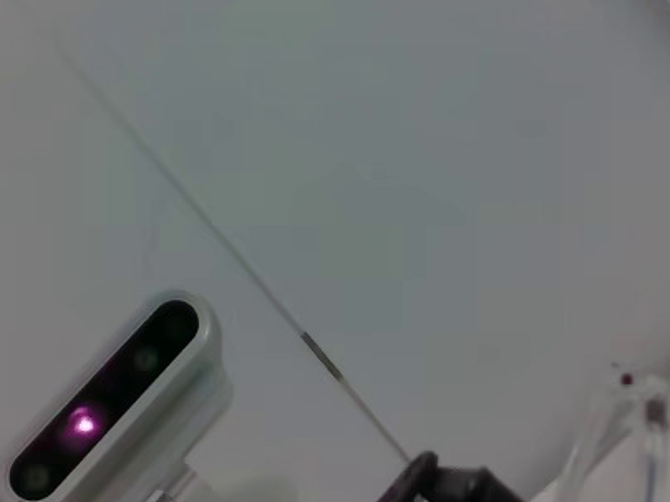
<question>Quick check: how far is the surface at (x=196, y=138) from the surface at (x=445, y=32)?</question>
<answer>about 185 mm</answer>
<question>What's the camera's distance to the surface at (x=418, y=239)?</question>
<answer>about 721 mm</answer>
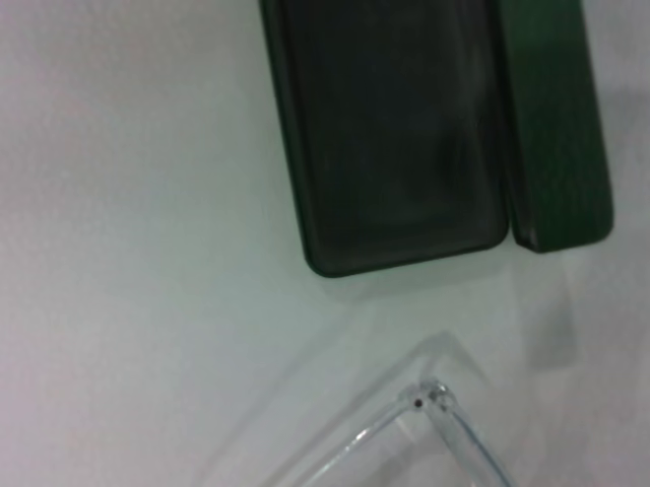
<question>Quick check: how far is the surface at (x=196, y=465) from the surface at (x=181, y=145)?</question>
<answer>about 103 mm</answer>
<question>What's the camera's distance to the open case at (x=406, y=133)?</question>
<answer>about 198 mm</answer>
